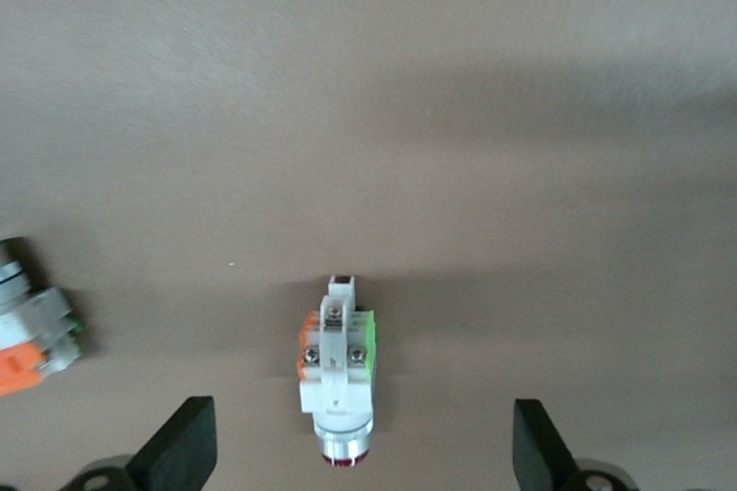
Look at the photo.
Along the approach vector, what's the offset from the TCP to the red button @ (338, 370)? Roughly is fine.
4 cm

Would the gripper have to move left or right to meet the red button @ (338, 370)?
left

